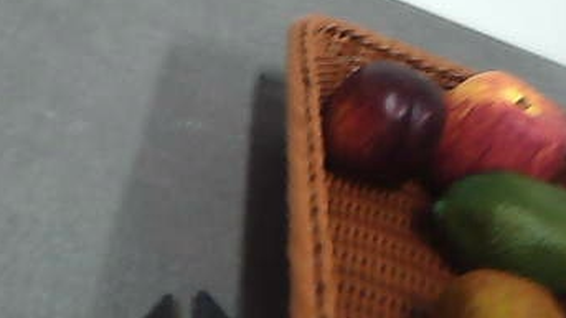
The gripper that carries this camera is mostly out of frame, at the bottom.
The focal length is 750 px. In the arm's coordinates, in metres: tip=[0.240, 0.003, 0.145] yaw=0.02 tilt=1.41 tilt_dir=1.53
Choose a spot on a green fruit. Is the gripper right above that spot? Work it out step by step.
Green fruit: at (522, 229)
Where the gripper would land: below the picture
Gap right in the picture ≈ 0.186 m
Gap up in the picture ≈ 0.184 m
Picture right, in the arm's axes = (cos(yaw), sin(yaw)) = (cos(0.02), sin(0.02)) = (1.000, 0.020)
Picture up, in the arm's axes = (-sin(yaw), cos(yaw)) = (-0.020, 1.000)
Move = gap right * picture right + gap up * picture up = 0.186 * (1.000, 0.020) + 0.184 * (-0.020, 1.000) = (0.182, 0.188) m
New position = tip + move = (0.240, 0.003) + (0.182, 0.188) = (0.422, 0.191) m
Length of the move = sqrt(0.182^2 + 0.188^2) = 0.262 m
Lined up (within 0.02 m)? 0.262 >= 0.02, so no
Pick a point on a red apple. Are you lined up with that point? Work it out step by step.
Red apple: at (502, 126)
Where the gripper would land: below the picture
Gap right in the picture ≈ 0.185 m
Gap up in the picture ≈ 0.242 m
Picture right, in the arm's axes = (cos(yaw), sin(yaw)) = (cos(0.02), sin(0.02)) = (1.000, 0.020)
Picture up, in the arm's axes = (-sin(yaw), cos(yaw)) = (-0.020, 1.000)
Move = gap right * picture right + gap up * picture up = 0.185 * (1.000, 0.020) + 0.242 * (-0.020, 1.000) = (0.180, 0.246) m
New position = tip + move = (0.240, 0.003) + (0.180, 0.246) = (0.420, 0.249) m
Length of the move = sqrt(0.180^2 + 0.246^2) = 0.305 m
Lined up (within 0.02 m)? 0.305 >= 0.02, so no
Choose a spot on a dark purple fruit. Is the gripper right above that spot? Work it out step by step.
Dark purple fruit: at (382, 119)
Where the gripper would land: below the picture
Gap right in the picture ≈ 0.123 m
Gap up in the picture ≈ 0.236 m
Picture right, in the arm's axes = (cos(yaw), sin(yaw)) = (cos(0.02), sin(0.02)) = (1.000, 0.020)
Picture up, in the arm's axes = (-sin(yaw), cos(yaw)) = (-0.020, 1.000)
Move = gap right * picture right + gap up * picture up = 0.123 * (1.000, 0.020) + 0.236 * (-0.020, 1.000) = (0.118, 0.238) m
New position = tip + move = (0.240, 0.003) + (0.118, 0.238) = (0.358, 0.241) m
Length of the move = sqrt(0.118^2 + 0.238^2) = 0.266 m
Lined up (within 0.02 m)? 0.266 >= 0.02, so no
